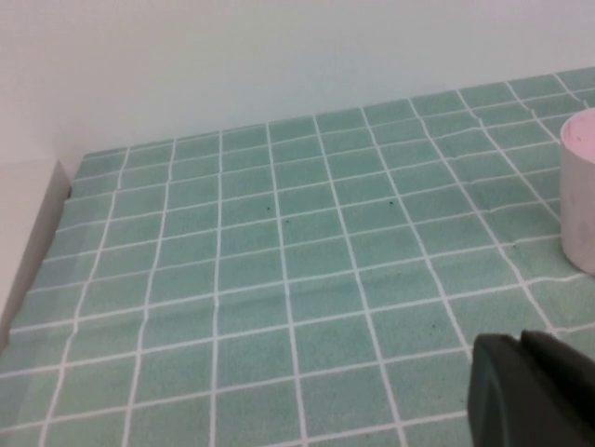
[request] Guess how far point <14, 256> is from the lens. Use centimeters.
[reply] 43.2
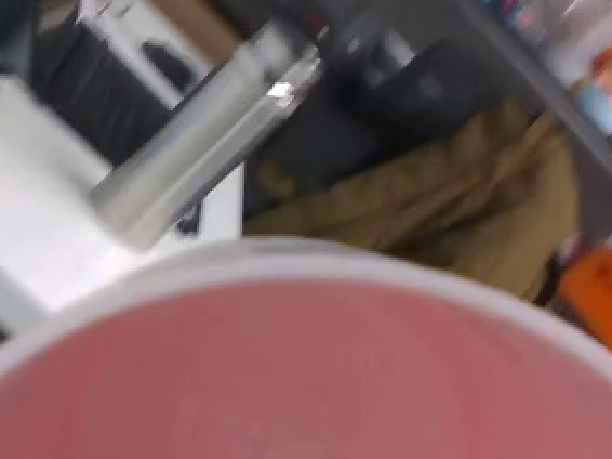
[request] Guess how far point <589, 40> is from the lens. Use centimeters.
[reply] 280.8
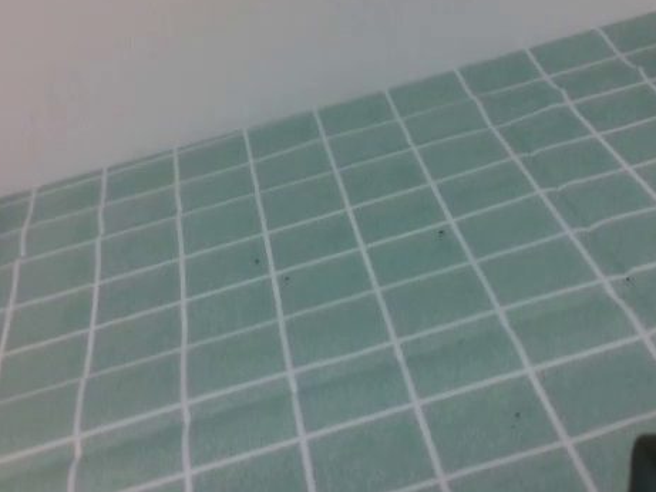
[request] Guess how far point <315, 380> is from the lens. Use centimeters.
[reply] 35.7
